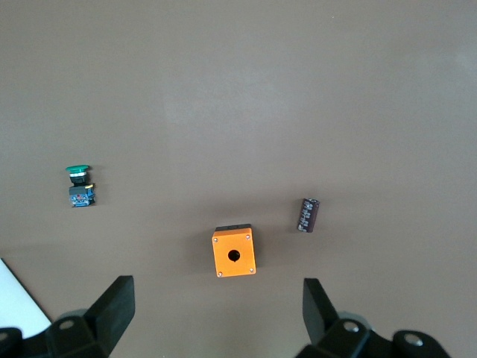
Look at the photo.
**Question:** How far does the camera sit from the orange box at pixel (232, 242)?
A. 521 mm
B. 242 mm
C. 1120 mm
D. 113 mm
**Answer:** A. 521 mm

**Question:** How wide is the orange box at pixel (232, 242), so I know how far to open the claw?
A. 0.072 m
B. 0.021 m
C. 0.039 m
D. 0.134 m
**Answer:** A. 0.072 m

